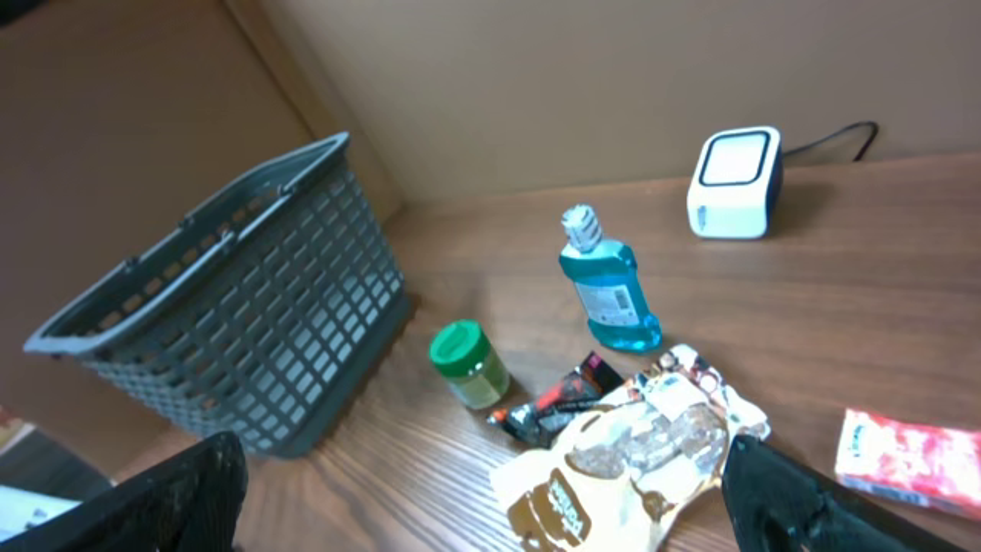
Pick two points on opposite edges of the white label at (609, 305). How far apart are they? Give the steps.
True size ≈ 5.5 cm
Opposite edges: (582, 304), (633, 306)
Size in the image = √((633 − 582)² + (306 − 304)²) = 51 px
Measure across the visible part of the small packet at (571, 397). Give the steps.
True size ≈ 12.8 cm
Opposite edges: (510, 435), (615, 371)
Size in the image = √((615 − 510)² + (435 − 371)²) = 123 px
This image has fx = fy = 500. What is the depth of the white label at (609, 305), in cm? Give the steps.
Depth = focal length × true size / size in the image = 500 × 5.5 / 51 = 53.9 cm
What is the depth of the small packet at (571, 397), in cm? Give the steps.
Depth = focal length × true size / size in the image = 500 × 12.8 / 123 = 52.0 cm
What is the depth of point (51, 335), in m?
0.604
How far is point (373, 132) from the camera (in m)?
1.125
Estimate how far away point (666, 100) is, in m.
0.710
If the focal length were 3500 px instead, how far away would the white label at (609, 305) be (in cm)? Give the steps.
Depth = focal length × true size / size in the image = 3500 × 5.5 / 51 = 377.5 cm
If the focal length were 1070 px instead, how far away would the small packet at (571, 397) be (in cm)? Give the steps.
Depth = focal length × true size / size in the image = 1070 × 12.8 / 123 = 111.3 cm
